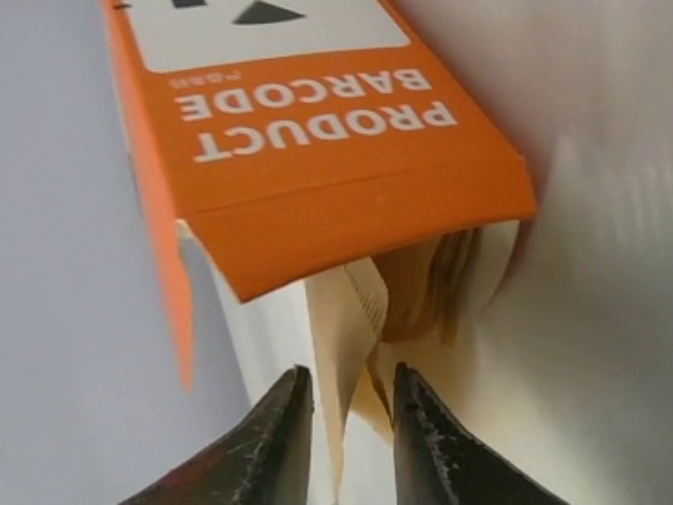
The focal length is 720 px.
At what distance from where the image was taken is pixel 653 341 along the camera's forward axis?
0.315 feet

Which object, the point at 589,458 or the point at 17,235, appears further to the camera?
the point at 17,235

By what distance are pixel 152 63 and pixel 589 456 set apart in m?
0.10

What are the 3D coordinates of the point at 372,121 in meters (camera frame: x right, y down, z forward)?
(0.006, -0.020, 0.111)

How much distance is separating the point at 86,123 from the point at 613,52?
72.0cm

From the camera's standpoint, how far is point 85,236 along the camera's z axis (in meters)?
0.76

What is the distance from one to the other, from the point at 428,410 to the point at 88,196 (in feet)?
2.29

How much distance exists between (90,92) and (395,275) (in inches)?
26.17

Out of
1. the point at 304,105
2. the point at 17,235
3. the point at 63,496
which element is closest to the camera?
the point at 304,105

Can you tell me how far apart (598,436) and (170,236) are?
0.08 metres

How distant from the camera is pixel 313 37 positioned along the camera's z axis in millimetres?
128

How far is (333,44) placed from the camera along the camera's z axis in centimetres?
12.7

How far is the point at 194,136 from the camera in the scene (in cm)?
10.5

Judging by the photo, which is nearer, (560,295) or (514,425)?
(560,295)

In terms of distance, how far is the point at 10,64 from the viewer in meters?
0.71

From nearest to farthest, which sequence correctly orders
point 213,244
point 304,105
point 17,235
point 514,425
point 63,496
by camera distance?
point 213,244 < point 304,105 < point 514,425 < point 17,235 < point 63,496

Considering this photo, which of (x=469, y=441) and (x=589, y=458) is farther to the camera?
(x=589, y=458)

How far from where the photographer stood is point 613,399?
0.360 feet

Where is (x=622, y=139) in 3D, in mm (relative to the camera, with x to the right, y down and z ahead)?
(37, -14, 91)

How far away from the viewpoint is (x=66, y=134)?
73.7 centimetres

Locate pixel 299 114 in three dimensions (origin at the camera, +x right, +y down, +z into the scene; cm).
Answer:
(-0.6, -2.1, 11.1)

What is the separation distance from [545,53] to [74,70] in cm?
70.7

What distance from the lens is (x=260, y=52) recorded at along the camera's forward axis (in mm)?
123
